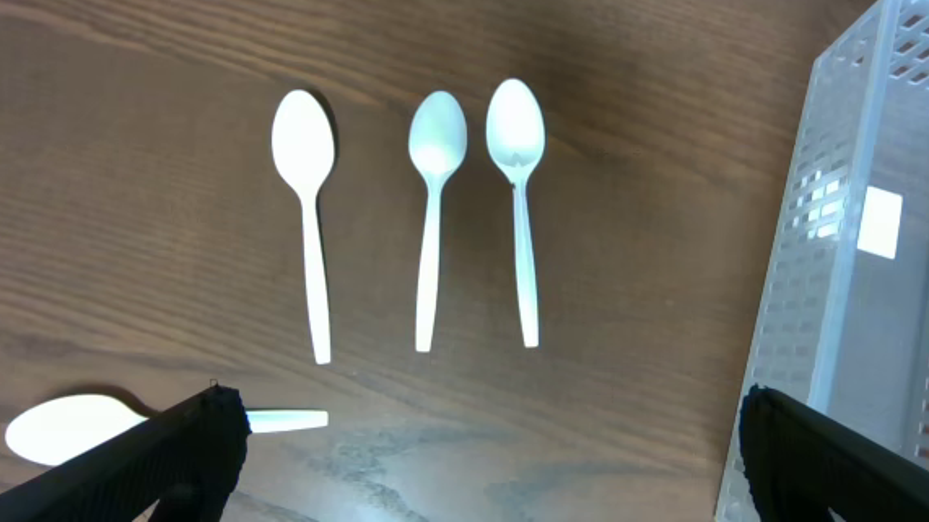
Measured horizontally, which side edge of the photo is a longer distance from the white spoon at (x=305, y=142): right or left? right
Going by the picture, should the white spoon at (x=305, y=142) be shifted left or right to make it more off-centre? left
